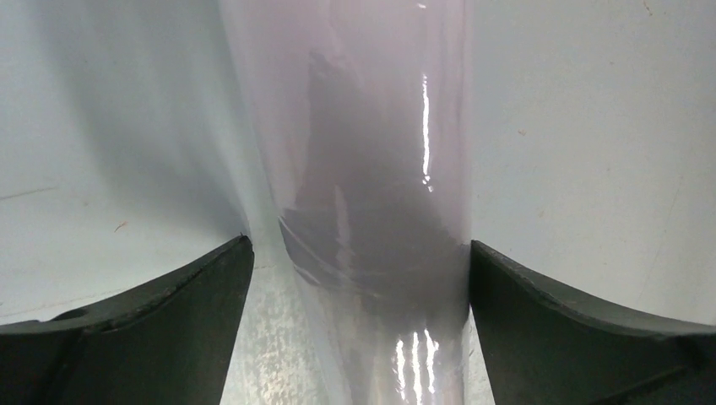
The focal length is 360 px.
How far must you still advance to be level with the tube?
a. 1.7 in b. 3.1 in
a
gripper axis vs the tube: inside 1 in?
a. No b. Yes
a
